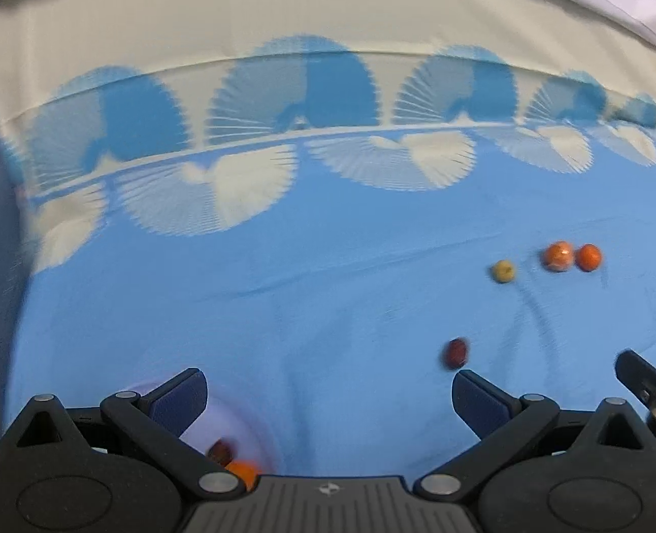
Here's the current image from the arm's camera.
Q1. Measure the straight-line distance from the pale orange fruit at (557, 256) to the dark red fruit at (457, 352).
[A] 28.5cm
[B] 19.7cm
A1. [B]

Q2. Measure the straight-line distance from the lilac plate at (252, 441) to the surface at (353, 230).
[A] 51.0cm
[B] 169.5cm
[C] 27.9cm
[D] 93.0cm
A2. [C]

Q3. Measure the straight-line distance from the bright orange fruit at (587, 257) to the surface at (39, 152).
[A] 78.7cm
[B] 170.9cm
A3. [A]

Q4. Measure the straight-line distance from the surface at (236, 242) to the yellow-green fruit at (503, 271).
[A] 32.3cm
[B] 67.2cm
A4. [A]

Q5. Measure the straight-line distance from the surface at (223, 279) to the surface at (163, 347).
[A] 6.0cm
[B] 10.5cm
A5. [B]

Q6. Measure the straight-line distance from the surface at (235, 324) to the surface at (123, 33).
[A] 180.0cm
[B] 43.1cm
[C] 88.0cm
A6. [B]

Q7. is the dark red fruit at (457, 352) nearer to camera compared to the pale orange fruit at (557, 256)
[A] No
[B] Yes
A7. [B]

